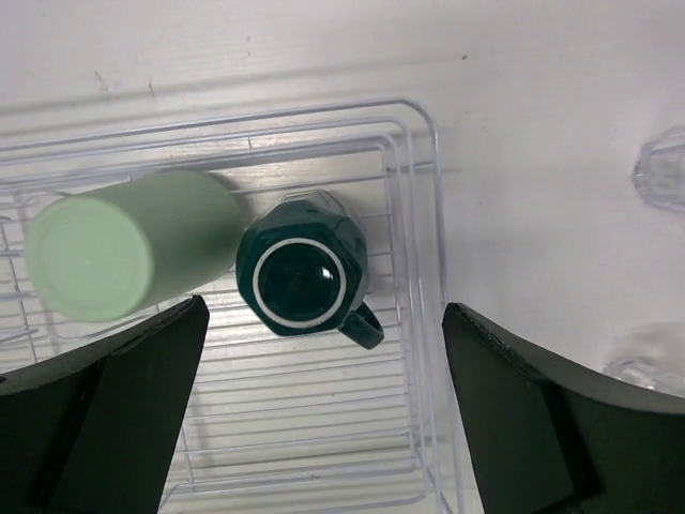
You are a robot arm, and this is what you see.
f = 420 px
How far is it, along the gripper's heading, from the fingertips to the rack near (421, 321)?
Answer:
around 0.105 m
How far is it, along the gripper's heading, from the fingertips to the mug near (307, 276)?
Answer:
around 0.045 m
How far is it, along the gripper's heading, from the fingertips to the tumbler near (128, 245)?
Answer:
around 0.042 m
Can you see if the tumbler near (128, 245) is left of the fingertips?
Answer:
yep
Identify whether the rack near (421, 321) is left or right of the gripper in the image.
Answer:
right
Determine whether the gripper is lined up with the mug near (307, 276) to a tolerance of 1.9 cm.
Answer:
nope
